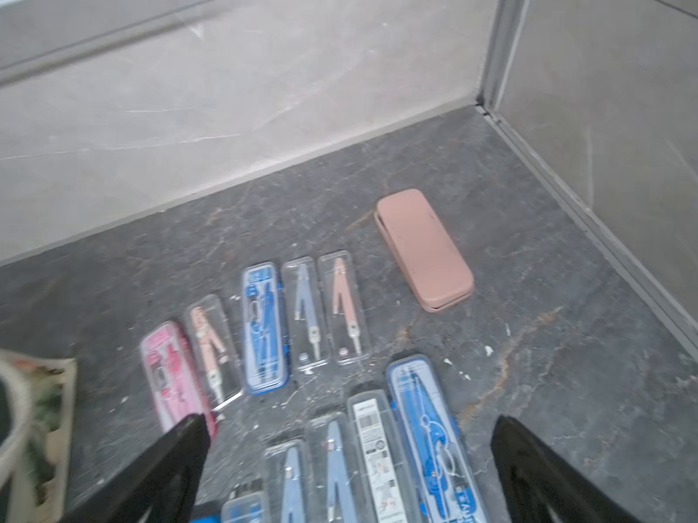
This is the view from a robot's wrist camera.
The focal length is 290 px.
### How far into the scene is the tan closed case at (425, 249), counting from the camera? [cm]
38 cm

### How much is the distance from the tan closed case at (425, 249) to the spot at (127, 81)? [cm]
45 cm

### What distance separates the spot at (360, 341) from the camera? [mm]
358 mm

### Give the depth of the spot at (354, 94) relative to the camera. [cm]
50 cm

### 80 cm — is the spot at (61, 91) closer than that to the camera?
yes

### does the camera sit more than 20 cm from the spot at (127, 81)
yes

